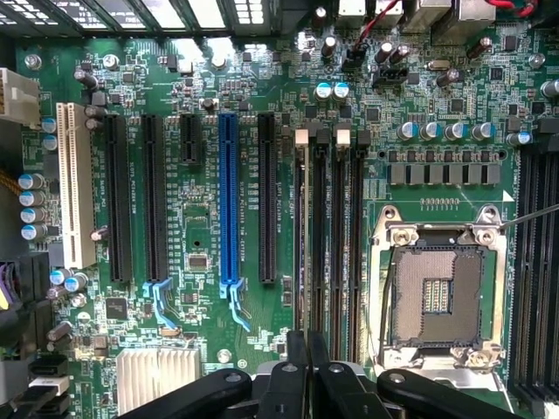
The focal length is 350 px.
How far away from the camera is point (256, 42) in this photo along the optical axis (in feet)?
0.61

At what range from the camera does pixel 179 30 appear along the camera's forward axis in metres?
0.18

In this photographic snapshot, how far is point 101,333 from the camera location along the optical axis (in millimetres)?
199

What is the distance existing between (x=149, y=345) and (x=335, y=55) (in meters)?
0.20

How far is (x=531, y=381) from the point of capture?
195 millimetres

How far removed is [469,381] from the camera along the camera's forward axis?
0.615ft

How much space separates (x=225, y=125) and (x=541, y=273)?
19.2 centimetres

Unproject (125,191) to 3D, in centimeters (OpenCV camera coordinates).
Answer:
(-8.5, -1.2, 19.0)

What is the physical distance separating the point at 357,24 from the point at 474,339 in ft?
0.61

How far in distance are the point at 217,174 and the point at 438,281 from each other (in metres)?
0.14

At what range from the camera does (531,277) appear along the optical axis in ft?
0.63

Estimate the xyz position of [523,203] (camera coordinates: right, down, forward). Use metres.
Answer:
(0.136, -0.005, 0.190)

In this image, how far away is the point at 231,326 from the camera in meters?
0.20

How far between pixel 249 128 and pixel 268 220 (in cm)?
5.2

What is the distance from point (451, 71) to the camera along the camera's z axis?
0.571 feet

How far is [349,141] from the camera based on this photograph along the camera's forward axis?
18.5 centimetres

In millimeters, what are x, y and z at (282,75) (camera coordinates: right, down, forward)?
(2, -75, 187)

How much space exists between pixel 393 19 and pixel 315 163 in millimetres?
83
